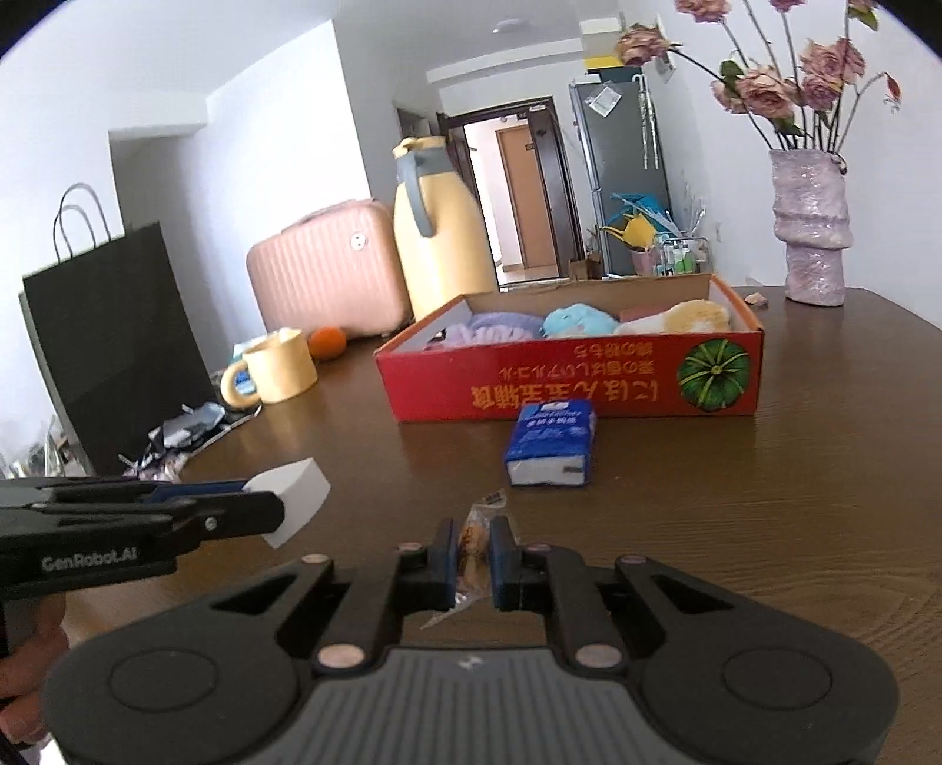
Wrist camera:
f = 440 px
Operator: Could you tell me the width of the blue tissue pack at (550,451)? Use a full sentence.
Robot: The span of the blue tissue pack at (550,451) from edge to edge is 2.2 inches.
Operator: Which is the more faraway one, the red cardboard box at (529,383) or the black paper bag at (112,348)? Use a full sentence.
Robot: Checking the red cardboard box at (529,383) against the black paper bag at (112,348), the farther from the camera turns out to be the black paper bag.
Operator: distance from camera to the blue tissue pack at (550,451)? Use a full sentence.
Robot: Relative to the camera, the blue tissue pack at (550,451) sits at a depth of 10.9 inches.
